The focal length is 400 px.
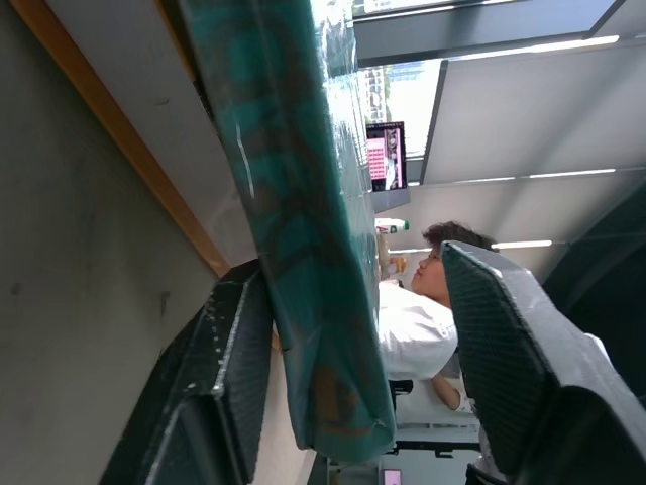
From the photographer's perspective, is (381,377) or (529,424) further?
(381,377)

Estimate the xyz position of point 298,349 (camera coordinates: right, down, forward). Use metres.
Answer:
(-0.006, 0.025, 0.095)

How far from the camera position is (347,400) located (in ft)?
0.326

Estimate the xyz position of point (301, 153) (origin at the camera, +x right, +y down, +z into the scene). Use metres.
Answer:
(-0.004, -0.017, 0.073)

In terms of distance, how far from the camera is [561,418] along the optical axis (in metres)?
0.061

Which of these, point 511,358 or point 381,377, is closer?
point 511,358

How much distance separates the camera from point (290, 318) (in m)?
0.091

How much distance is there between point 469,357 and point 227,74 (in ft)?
0.248

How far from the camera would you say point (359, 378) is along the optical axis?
0.095 meters

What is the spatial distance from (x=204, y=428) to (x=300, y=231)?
0.127 ft

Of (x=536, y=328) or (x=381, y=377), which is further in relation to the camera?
(x=381, y=377)

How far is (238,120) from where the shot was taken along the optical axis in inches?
2.72

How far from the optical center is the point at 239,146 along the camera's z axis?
2.77 inches

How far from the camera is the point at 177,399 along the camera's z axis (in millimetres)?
60

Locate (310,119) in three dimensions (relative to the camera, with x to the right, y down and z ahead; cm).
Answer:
(-0.2, -2.2, 7.0)

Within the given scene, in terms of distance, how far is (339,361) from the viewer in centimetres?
9.7

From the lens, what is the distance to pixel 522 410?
65 mm

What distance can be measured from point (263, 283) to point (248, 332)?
1.5 cm
